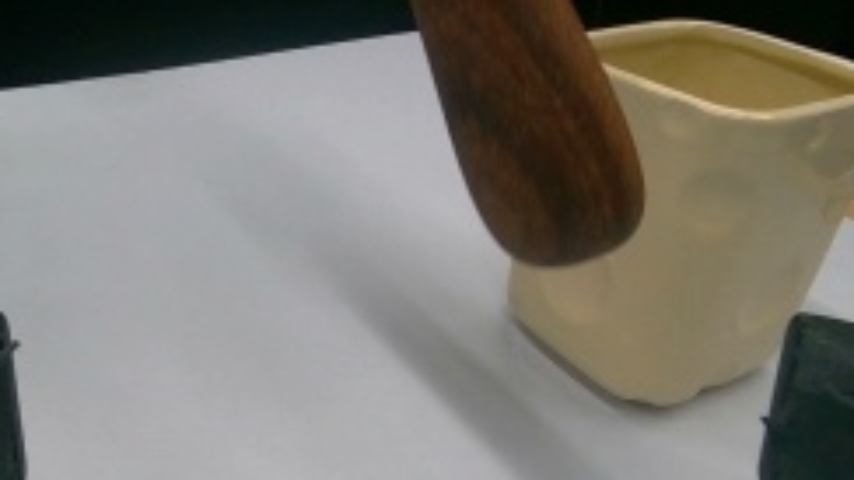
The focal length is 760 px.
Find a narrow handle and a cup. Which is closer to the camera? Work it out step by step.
Narrow handle: at (544, 145), depth: about 14.6 cm
Cup: at (754, 117), depth: about 19.8 cm
Comparison: 14.6 < 19.8
Closer: narrow handle
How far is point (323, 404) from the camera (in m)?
0.262
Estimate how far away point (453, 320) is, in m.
0.305
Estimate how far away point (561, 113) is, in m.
0.143
